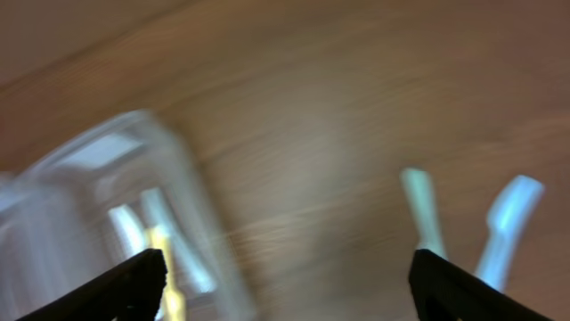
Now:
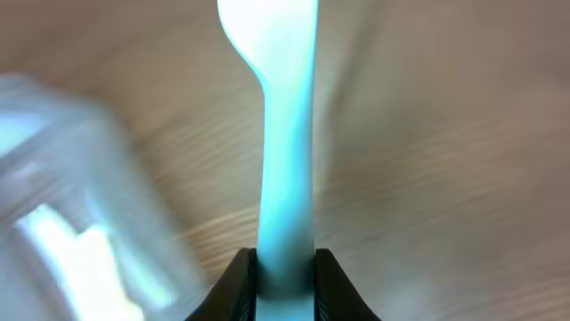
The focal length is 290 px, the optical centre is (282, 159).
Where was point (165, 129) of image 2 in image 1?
[223, 157]
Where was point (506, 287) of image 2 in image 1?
hidden
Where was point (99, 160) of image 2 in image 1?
[170, 173]
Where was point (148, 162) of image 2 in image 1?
[206, 179]
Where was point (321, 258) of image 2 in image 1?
on the gripper
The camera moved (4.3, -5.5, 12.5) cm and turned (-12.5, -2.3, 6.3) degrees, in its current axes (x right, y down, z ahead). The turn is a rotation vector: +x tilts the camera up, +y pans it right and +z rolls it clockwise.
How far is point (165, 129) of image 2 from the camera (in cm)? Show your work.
In image 1: (223, 157)
Lens distortion: small
Without the rotation = (223, 157) rotated by (12.5, 2.3, -6.3) degrees = (230, 99)
Shift in x = 230 - 165 = 65 px
Pixels from centre = 230 - 282 = -52 px
Depth = (focal length * move right - pixels from centre * move ahead) / shift = (290 * 4.3 - (-52) * 12.5) / 65 = (1247 - (-650)) / 65 = 1897 / 65 = 29.2 cm
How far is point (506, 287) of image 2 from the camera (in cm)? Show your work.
In image 1: hidden, so can't triangulate
Depth ≈ 26.0 cm
